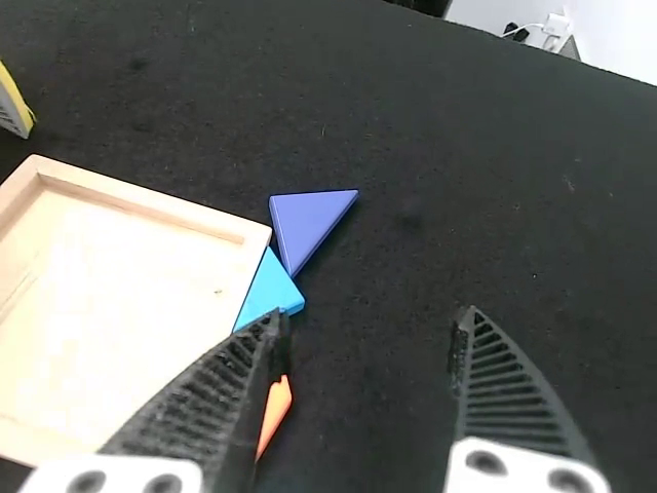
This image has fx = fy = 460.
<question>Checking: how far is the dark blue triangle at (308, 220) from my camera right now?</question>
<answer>221 millimetres</answer>
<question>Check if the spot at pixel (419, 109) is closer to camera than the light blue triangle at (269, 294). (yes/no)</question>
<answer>no</answer>
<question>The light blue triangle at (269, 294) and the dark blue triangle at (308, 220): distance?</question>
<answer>44 millimetres</answer>
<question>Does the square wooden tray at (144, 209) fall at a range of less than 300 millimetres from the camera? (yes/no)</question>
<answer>yes</answer>
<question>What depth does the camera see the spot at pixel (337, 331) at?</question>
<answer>199 millimetres</answer>
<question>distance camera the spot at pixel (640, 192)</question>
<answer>282 millimetres</answer>
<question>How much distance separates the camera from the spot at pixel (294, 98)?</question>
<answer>282 millimetres</answer>
